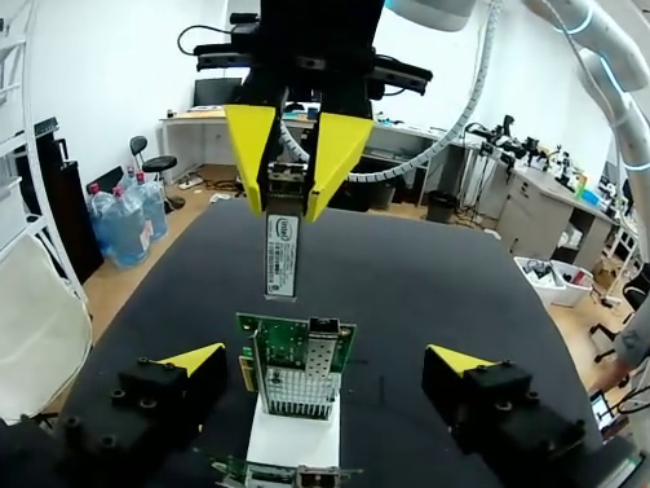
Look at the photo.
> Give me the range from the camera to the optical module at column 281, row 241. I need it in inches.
From the lens, the optical module at column 281, row 241 is about 5.1 in away.
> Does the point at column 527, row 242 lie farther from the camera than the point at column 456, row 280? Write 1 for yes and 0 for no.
1
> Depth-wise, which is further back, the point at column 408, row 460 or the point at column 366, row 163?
Of the two, the point at column 408, row 460 and the point at column 366, row 163, the farther is the point at column 366, row 163.
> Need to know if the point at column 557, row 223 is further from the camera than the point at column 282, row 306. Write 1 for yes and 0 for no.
1
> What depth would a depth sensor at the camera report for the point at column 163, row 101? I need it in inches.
As far as I can tell, the point at column 163, row 101 is 82.3 in from the camera.
